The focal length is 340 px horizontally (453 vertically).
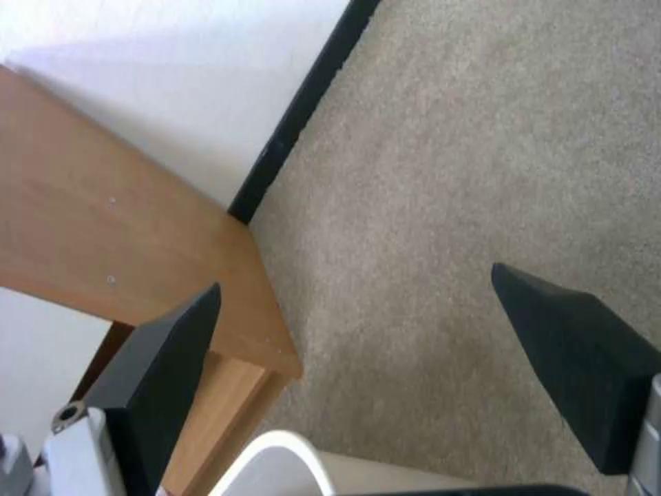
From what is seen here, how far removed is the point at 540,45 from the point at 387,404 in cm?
40.8

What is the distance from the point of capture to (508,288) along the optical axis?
0.114 m

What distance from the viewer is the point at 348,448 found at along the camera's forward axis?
17.51 inches

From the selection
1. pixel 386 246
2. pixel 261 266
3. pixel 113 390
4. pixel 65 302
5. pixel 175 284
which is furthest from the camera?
pixel 261 266

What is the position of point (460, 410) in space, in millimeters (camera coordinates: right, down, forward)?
(146, 138, 375)

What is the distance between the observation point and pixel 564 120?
0.394m

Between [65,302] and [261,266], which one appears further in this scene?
[261,266]

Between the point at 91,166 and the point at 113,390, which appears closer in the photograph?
the point at 113,390

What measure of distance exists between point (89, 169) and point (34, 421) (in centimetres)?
23.7

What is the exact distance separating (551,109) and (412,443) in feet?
1.148

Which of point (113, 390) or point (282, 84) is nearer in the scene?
point (113, 390)

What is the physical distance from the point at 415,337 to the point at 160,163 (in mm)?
506

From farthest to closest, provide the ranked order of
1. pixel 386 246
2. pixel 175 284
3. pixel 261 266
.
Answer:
pixel 261 266, pixel 386 246, pixel 175 284

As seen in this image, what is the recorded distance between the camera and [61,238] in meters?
0.335

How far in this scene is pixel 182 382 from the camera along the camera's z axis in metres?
0.095

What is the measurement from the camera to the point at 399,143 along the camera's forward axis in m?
0.541

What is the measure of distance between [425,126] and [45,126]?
52.6cm

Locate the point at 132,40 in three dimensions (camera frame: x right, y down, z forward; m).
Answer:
(-0.310, -0.241, 0.516)

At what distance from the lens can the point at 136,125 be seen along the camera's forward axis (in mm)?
570

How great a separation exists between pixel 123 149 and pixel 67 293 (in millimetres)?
305

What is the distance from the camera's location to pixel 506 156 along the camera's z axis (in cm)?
42.5

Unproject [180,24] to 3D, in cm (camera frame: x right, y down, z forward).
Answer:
(-24.5, -27.1, 53.6)

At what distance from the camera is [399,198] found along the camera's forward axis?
1.671ft
